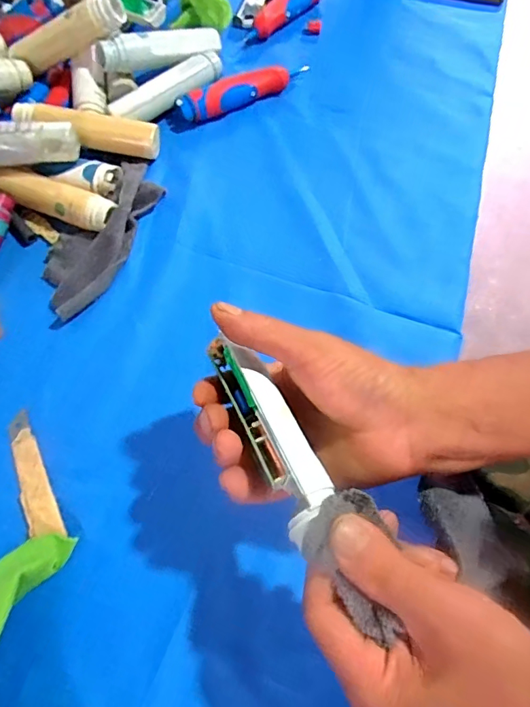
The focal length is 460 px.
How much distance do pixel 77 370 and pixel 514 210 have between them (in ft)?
3.88

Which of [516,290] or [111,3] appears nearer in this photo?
[111,3]

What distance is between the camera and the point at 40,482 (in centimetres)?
35.1

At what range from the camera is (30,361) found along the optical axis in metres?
0.40

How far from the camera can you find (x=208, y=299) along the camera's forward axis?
0.42 m

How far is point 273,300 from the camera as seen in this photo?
16.20 inches

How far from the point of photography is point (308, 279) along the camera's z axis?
410 mm

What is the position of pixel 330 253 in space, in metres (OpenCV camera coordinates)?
(0.060, -0.092, 0.420)

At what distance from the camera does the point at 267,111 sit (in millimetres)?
500

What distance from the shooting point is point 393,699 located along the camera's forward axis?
0.20m

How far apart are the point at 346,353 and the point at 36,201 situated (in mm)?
358

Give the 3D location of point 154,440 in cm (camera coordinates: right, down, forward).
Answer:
(-8.9, 7.0, 36.7)

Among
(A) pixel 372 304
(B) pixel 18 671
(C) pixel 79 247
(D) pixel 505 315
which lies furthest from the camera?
(D) pixel 505 315

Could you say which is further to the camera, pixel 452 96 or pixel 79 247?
pixel 452 96

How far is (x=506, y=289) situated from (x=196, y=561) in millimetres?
1026

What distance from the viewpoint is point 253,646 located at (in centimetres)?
29.8

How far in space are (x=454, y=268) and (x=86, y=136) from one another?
37.9 centimetres

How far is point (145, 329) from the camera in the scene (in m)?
0.41

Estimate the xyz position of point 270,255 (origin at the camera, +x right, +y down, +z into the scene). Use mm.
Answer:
(5, -92, 429)

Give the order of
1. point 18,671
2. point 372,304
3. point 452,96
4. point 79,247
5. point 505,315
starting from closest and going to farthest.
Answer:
point 18,671 < point 372,304 < point 79,247 < point 452,96 < point 505,315

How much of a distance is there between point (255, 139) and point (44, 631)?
1.563 ft

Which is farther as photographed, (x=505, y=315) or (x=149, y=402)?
(x=505, y=315)

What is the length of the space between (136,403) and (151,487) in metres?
0.07
